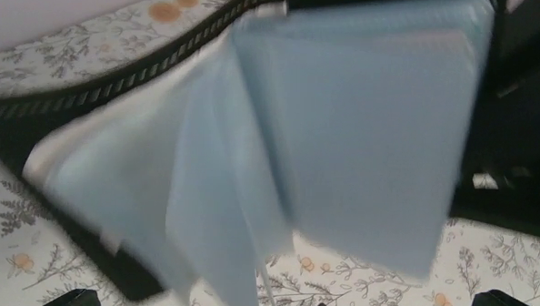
Input: Is the point at column 89, row 282 at a shallower depth than the point at column 213, row 30?
Output: No.
Input: I want to know how far the point at column 213, row 243 is from the camera. Tell me briefly.
Output: 4.8 inches from the camera.
Input: What's the camera depth reading for the point at column 351, row 65? Tell me briefly.
Output: It's 4.2 inches away.
Input: Next, the distance between the point at column 213, row 243 and the point at column 185, row 71. Tell me briefly.
Output: Estimated: 2.1 inches.
Input: please estimate depth for the point at column 109, row 207
Tell me briefly.
Output: Its depth is about 4.2 inches.
Input: Next, the distance between the point at column 109, row 207 and the point at column 403, row 172. Tell me briefly.
Output: I get 3.5 inches.
Input: Depth reading at the point at column 185, row 71? Tell me briefly.
Output: That's 4.3 inches.
